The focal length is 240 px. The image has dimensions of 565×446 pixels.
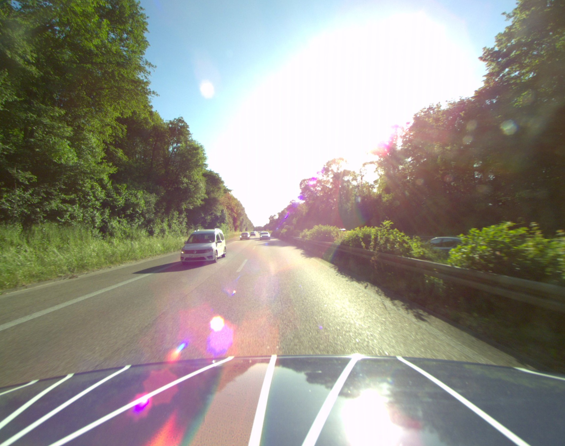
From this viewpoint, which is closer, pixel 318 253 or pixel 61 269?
pixel 61 269

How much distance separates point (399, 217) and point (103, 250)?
123 ft

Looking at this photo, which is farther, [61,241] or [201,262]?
[61,241]

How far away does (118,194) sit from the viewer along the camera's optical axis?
19571 mm

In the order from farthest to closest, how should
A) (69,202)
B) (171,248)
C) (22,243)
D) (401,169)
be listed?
(401,169) → (171,248) → (69,202) → (22,243)

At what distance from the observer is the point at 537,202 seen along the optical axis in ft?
63.2

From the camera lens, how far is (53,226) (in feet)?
43.0

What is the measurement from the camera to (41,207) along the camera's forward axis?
1265 cm

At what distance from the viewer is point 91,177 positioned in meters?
15.8

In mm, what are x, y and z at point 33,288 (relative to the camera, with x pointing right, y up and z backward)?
(-8311, -2204, -7755)

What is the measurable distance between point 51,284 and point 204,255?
564cm

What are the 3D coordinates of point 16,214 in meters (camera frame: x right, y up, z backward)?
(-12.76, 0.40, -11.29)

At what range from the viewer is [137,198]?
2182 centimetres

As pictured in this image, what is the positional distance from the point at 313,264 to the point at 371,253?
2926mm

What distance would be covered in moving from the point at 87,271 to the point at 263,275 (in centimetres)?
790

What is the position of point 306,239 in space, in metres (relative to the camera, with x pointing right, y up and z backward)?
(1.95, -1.41, -20.47)

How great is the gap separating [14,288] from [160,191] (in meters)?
20.8

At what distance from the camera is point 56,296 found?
22.5 feet

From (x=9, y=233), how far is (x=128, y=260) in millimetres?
4862

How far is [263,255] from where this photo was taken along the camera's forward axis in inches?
637

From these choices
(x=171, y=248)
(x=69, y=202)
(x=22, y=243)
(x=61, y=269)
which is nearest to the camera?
(x=61, y=269)

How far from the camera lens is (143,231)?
22033 millimetres

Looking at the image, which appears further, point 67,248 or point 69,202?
point 69,202
